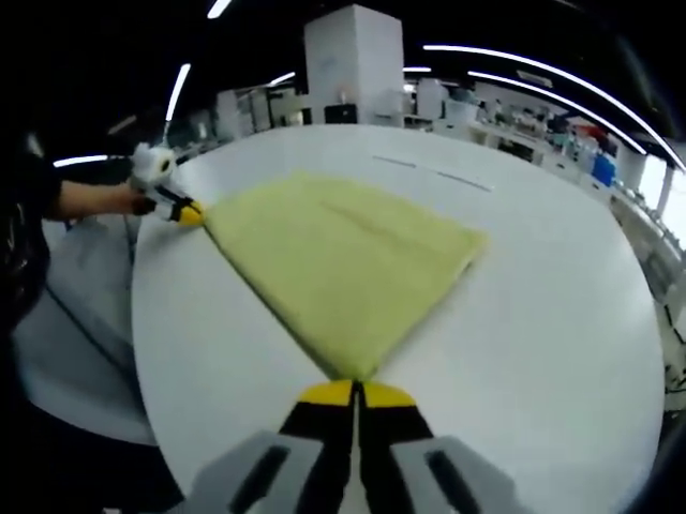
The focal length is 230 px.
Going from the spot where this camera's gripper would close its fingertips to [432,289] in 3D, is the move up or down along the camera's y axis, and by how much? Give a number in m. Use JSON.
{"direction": "up", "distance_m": 0.043}

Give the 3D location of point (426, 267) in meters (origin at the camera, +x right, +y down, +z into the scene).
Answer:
(0.064, -0.006, 0.188)

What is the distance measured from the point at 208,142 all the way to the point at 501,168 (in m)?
5.78

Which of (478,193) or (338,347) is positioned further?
(478,193)

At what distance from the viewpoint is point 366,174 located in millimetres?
407

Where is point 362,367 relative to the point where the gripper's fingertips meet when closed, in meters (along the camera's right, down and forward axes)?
(-0.005, 0.000, -0.002)

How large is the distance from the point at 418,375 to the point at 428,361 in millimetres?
11

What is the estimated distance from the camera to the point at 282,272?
19.8cm

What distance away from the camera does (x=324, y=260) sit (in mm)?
205

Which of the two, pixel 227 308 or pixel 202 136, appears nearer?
pixel 227 308

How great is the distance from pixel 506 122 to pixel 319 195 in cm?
555.3

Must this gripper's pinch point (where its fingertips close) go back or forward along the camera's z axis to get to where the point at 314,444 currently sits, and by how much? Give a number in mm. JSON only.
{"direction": "back", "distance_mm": 73}

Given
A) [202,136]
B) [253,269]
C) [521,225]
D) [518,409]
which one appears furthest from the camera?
[202,136]

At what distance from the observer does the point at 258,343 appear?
0.15 meters

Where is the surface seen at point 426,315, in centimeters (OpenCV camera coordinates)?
(5.3, 3.0, 15.5)

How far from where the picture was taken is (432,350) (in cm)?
13.4

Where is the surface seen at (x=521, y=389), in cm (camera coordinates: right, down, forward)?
(10.8, 7.4, 10.0)

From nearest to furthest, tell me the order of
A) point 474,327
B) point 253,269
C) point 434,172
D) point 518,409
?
point 518,409, point 474,327, point 253,269, point 434,172

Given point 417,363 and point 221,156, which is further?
point 221,156

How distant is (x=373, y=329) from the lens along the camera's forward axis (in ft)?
0.48

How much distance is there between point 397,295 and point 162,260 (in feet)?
1.09

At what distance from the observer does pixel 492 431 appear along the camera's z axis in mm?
88

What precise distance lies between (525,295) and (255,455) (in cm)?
22.0

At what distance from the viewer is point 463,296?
16.6 centimetres

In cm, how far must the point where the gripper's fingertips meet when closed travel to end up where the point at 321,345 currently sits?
3.6

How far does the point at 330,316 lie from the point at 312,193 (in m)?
0.23

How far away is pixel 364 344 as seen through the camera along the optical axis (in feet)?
0.46
